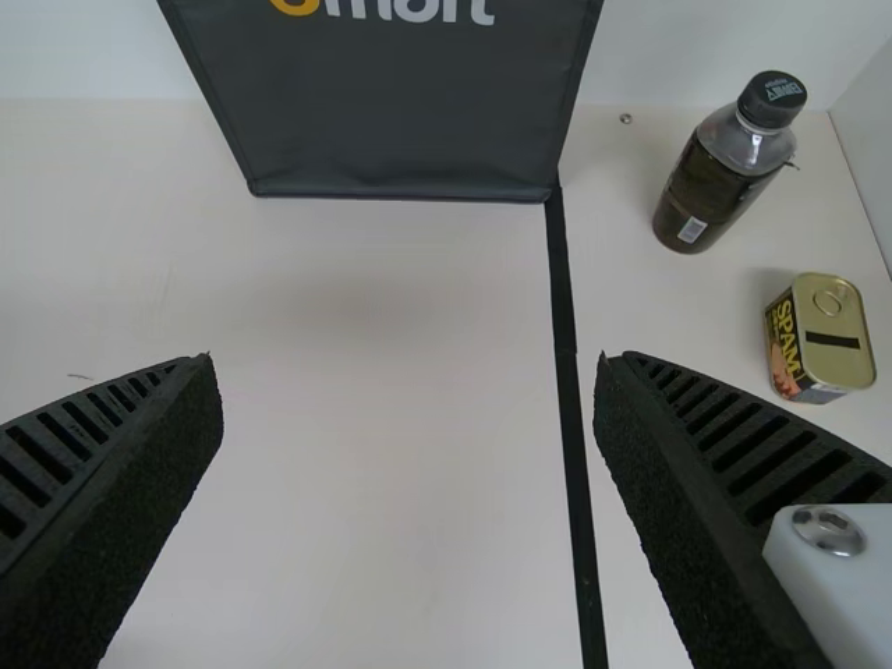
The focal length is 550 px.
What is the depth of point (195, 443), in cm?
10.2
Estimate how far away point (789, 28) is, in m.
0.525
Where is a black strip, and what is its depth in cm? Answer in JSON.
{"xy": [565, 328], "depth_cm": 48.3}
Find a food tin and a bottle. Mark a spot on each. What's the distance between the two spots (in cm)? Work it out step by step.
Food tin: at (823, 342), depth ≈ 43.0 cm
Bottle: at (718, 173), depth ≈ 42.7 cm
Gap across the image ≈ 15.7 cm
Depth gap = 43.0 - 42.7 = 0.3 cm
Distance = √(gap across the image² + depth gap²) = √(15.7² + 0.3²) = 15.7 cm
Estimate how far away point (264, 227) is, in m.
0.524
